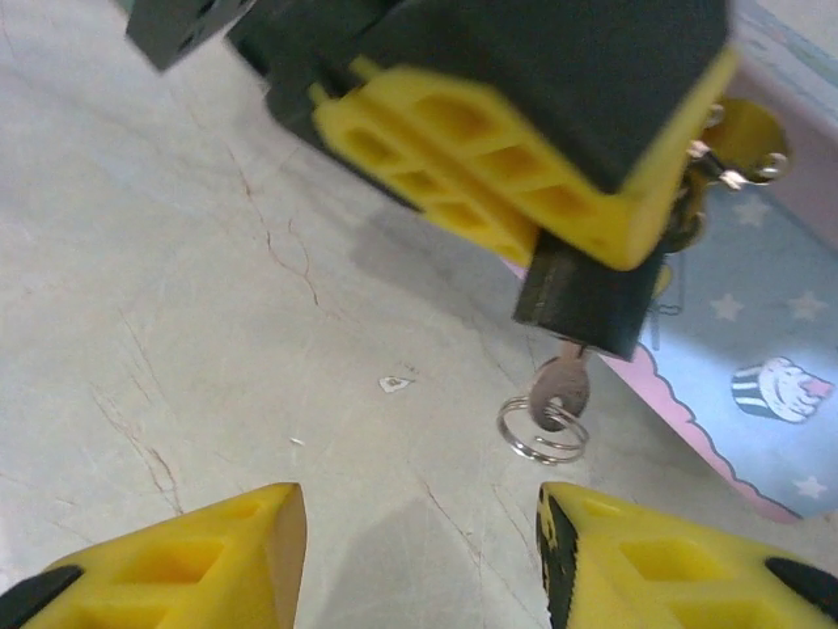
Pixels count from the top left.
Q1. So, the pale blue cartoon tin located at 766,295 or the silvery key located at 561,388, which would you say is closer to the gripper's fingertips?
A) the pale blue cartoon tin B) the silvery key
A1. B)

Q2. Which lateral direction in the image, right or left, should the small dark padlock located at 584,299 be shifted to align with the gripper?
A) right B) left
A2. B)

